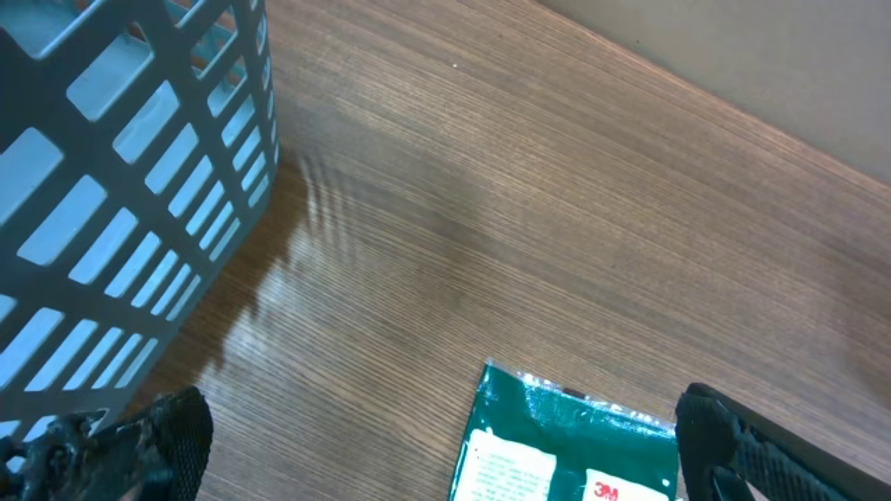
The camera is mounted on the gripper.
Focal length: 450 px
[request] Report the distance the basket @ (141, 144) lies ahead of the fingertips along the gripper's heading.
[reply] In the gripper's forward direction, the gap from the tips to the basket @ (141, 144) measures 7.6 centimeters.
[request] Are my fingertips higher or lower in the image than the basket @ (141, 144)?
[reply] In the image, the fingertips appear lower than the basket @ (141, 144).
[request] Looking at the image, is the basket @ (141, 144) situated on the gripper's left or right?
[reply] Horizontally, the basket @ (141, 144) is offset from the gripper to the left.
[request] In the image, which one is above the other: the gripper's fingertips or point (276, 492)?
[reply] In the image, the gripper's fingertips are above point (276, 492).
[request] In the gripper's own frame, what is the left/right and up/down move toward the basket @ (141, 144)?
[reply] To center the basket @ (141, 144) on the tool axis, the gripper moves 10.0 centimeters to the left and 3.9 centimeters up.
